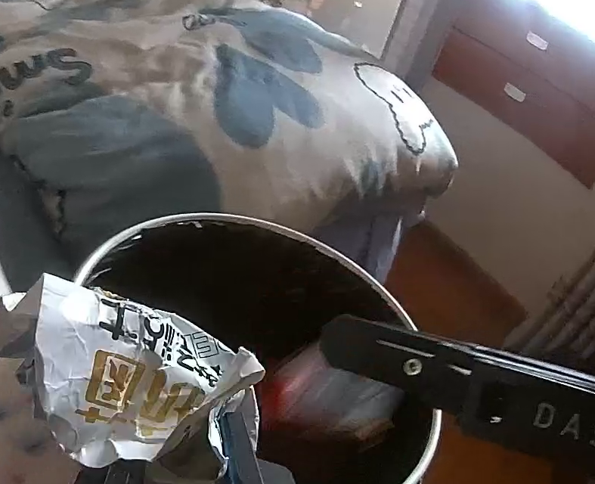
Could you figure out which of the silver wrapper at (126, 381) and point (224, 249) is farther away?
Answer: point (224, 249)
what depth is point (114, 138) at
Measure in meters.
Answer: 0.340
At what distance from the camera does point (109, 323) appear in meters?
Answer: 0.089
How far is point (294, 212) from the silver wrapper at (126, 381) in meters?
Answer: 0.337
how far away is point (500, 17) from the camera in this shot
Measure in meters.
Answer: 1.253
Which would the camera see as farther away: point (108, 286) or point (366, 308)?
Answer: point (366, 308)
Give the depth of point (294, 212) relative to the camera. Measure in meters.
Answer: 0.415
Find the distance between point (109, 323) and point (500, 17). Measure in meters.
Answer: 1.549
